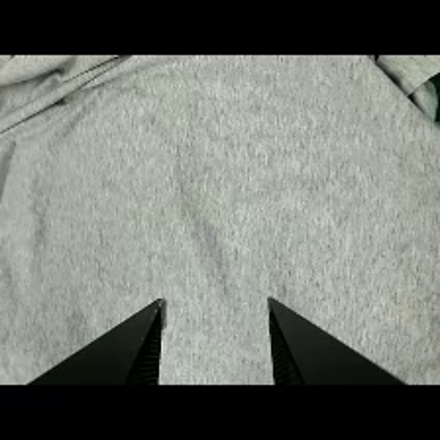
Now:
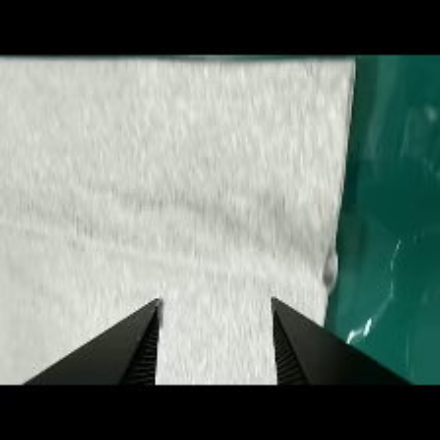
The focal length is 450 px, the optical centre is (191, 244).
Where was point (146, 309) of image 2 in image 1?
on the gripper
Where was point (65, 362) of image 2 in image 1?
on the gripper
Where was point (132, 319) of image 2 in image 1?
on the gripper
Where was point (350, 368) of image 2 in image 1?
on the gripper
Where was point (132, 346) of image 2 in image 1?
on the gripper
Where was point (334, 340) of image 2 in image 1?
on the gripper
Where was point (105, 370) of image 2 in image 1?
on the gripper
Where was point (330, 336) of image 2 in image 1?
on the gripper
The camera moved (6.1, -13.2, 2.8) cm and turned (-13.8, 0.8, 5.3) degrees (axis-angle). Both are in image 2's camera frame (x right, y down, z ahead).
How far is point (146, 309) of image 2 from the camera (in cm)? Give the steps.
Match in image 1: it moves with the camera, so can't triangulate
Estimated depth ≈ 15.4 cm
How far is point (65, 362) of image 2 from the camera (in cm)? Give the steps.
Match in image 1: it moves with the camera, so can't triangulate
Estimated depth ≈ 11.3 cm
